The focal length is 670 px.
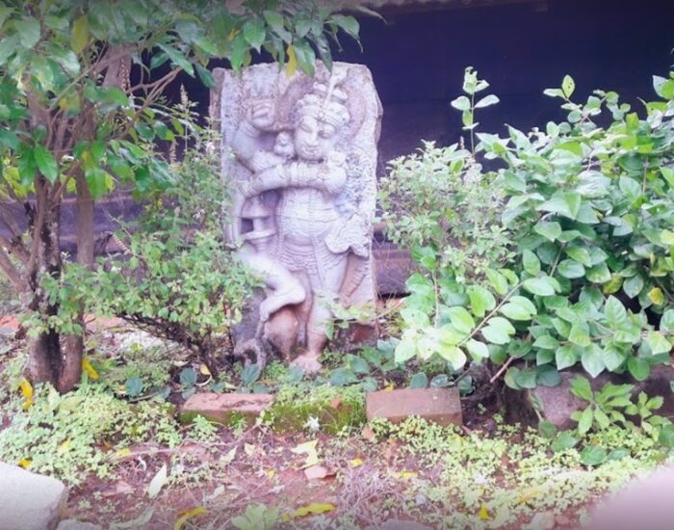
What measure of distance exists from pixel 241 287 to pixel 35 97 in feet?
3.34

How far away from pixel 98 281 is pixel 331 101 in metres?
1.28

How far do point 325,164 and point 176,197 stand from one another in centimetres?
68

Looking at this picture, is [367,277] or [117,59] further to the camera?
[367,277]

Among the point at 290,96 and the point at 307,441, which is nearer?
the point at 307,441

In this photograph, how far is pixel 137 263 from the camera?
258cm

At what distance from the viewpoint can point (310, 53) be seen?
211 centimetres

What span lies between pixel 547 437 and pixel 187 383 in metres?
1.50

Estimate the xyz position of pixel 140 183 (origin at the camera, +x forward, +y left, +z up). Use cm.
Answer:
(242, 71, 29)

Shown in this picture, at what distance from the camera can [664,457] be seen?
207cm

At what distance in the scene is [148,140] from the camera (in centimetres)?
257

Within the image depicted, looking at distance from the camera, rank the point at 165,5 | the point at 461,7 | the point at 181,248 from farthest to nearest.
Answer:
1. the point at 461,7
2. the point at 181,248
3. the point at 165,5

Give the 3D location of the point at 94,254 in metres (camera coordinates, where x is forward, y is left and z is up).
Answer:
(2.89, 1.05, 0.04)

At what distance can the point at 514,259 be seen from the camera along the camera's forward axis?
2420mm

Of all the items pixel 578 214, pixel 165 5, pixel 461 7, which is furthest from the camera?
pixel 461 7

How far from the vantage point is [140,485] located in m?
2.24

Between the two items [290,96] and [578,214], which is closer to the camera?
[578,214]

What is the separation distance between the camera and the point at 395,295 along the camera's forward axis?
407 cm

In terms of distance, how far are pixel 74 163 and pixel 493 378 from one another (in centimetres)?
172

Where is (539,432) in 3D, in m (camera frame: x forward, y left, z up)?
(2.28, -0.69, -0.57)

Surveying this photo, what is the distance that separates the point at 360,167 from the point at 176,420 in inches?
54.6

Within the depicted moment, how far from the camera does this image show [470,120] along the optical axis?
8.41 feet

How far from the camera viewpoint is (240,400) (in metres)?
2.63
